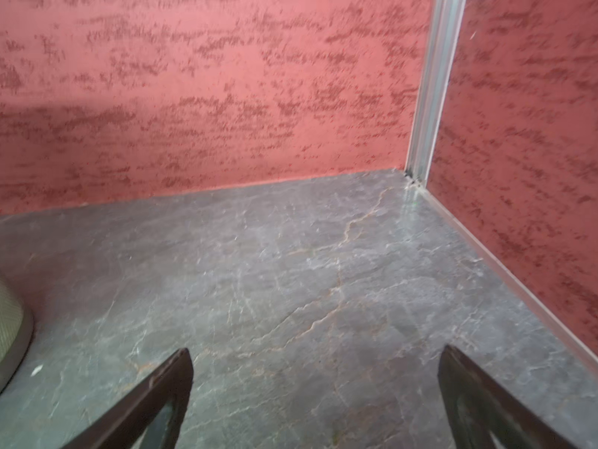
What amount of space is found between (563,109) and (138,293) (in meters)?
0.48

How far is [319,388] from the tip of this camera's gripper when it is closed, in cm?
12.5

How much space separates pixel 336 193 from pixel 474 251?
208 mm

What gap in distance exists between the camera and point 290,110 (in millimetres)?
425

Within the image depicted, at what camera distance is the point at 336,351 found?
0.22 meters

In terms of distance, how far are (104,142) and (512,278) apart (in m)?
0.64

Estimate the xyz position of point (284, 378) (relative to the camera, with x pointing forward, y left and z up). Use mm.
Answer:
(206, 11, -115)

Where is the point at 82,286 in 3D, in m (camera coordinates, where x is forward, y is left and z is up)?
(0.304, 0.248, -0.066)

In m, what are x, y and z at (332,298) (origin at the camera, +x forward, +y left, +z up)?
(0.259, -0.035, -0.071)

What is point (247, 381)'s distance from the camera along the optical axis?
0.679 ft

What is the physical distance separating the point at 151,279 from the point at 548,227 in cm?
45.5

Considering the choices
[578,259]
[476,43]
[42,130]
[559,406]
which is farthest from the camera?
[42,130]

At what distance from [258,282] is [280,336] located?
2.72 inches

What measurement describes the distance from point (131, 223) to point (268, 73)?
301mm

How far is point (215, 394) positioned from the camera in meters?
0.20

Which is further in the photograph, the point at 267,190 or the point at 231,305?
the point at 267,190

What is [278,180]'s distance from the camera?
0.49 meters

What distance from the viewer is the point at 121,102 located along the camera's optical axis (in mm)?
394

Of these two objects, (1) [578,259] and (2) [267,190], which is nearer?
(1) [578,259]

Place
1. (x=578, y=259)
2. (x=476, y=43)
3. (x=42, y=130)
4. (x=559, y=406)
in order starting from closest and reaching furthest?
1. (x=559, y=406)
2. (x=578, y=259)
3. (x=476, y=43)
4. (x=42, y=130)

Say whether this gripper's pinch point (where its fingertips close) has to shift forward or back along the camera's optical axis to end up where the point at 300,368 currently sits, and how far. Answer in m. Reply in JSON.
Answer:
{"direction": "forward", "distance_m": 0.115}

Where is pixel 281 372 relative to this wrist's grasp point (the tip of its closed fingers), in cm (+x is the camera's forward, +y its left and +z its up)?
(11.4, 1.8, -6.5)

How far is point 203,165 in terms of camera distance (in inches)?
18.27

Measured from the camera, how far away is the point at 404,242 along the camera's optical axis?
31.4 cm

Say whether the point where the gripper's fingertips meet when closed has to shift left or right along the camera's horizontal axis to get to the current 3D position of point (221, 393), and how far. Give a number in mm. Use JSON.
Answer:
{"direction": "left", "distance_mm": 64}

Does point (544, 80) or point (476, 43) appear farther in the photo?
point (476, 43)

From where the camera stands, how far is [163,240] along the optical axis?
1.172 feet
